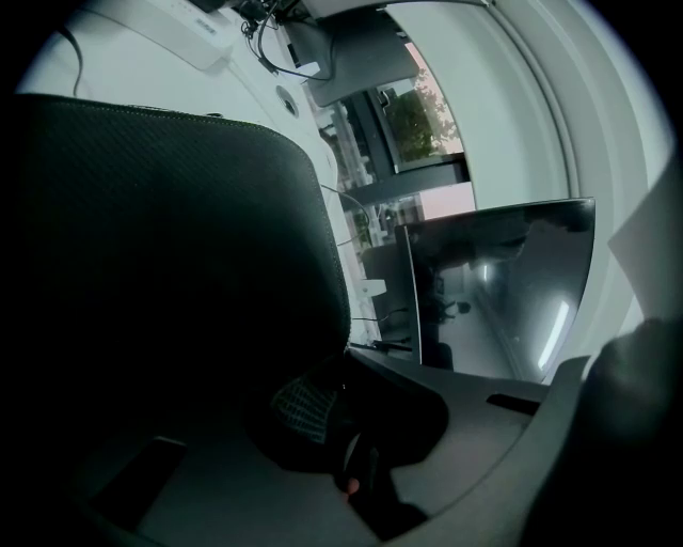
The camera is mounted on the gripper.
the spot at <465, 238> vs the spot at <423, 191> farther: The spot at <423, 191>.
the spot at <433, 182> depth value: 0.528 m.
closer to camera (the spot at <418, 178> vs the spot at <450, 350>): The spot at <450, 350>.
distance from the spot at <418, 178> to the spot at <415, 338>: 0.576 m.
farther item, the spot at <415, 338> vs the spot at <487, 232>: The spot at <415, 338>.
the spot at <450, 350> distance from the spot at <487, 232>: 0.218 m.
